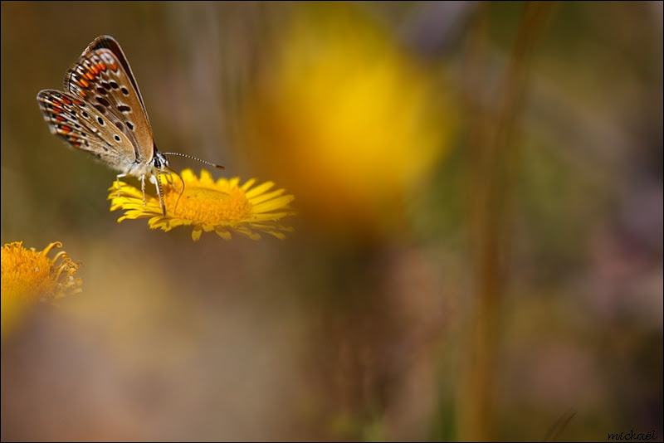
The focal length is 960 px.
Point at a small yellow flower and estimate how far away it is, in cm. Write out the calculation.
Position in the image: (208, 206)
Endpoints: (109, 199), (293, 212)
Apparent size = √((293 - 109)² + (212 - 199)²) = 184 px
Real size ≈ 1.9 cm
Depth = focal length · real size / apparent size = 960 · 1.9 / 184 = 9.9 cm
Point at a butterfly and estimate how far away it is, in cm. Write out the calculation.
Position in the image: (108, 115)
Endpoints: (73, 64), (164, 215)
Apparent size = √((164 - 73)² + (215 - 64)²) = 176 px
Real size ≈ 2.0 cm
Depth = focal length · real size / apparent size = 960 · 2.0 / 176 = 10.9 cm
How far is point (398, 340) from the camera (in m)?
0.164
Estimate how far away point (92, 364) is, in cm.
12.3
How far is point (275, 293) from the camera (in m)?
0.134
